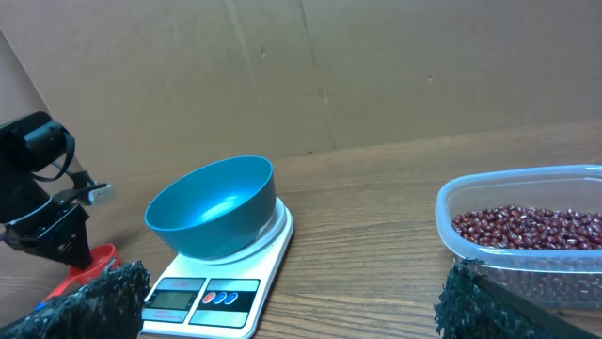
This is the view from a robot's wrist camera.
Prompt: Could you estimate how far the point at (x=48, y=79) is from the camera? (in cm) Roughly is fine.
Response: 78 centimeters.

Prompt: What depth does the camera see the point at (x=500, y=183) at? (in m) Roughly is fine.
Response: 0.30 meters.

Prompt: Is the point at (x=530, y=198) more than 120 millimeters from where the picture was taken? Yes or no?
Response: Yes.

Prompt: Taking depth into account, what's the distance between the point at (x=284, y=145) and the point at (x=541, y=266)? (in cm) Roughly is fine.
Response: 52 centimeters.

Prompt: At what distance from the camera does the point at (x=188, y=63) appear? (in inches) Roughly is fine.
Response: 25 inches.

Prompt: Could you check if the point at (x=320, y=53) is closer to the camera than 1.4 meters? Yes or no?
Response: Yes.

